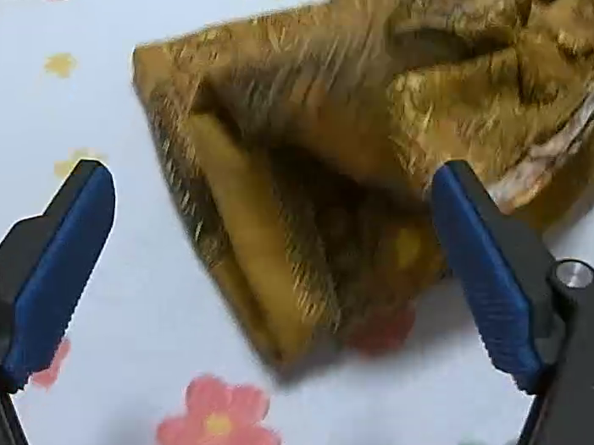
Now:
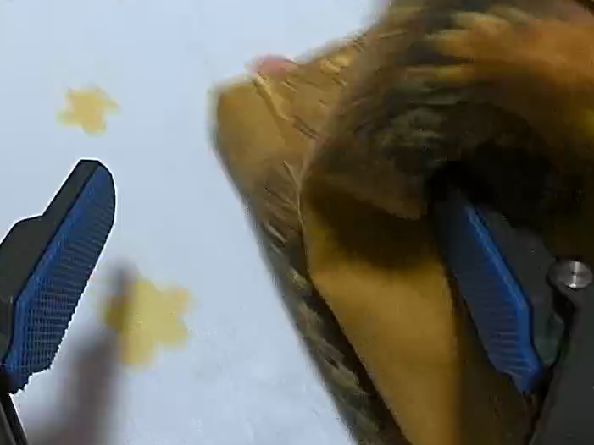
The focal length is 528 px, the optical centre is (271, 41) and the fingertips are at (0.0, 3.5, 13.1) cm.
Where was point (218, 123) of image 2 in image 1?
[134, 71]
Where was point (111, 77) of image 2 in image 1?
[77, 51]
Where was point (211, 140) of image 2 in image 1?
[134, 87]
